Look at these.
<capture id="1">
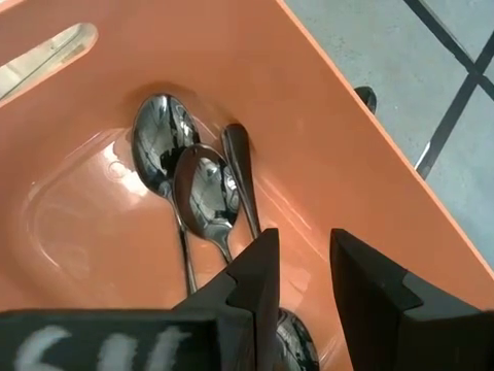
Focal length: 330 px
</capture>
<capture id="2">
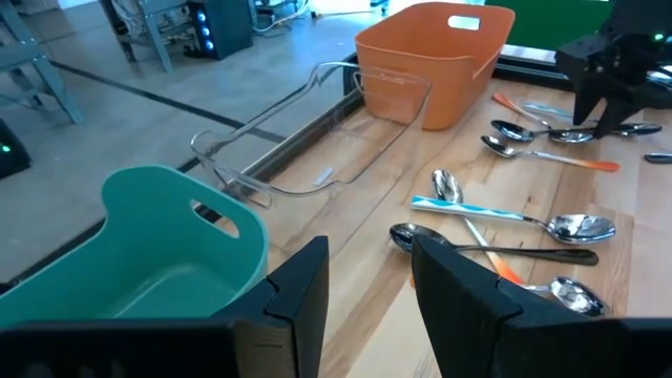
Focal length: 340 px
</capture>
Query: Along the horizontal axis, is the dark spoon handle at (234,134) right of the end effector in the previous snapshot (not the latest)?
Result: no
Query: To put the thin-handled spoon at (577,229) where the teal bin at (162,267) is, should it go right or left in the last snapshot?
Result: left
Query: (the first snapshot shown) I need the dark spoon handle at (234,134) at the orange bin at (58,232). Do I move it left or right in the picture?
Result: left
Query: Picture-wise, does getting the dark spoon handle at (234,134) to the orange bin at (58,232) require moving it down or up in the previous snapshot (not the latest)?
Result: down
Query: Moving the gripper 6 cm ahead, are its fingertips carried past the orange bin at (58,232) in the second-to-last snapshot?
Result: no
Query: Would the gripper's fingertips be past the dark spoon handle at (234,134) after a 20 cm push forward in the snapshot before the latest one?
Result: yes
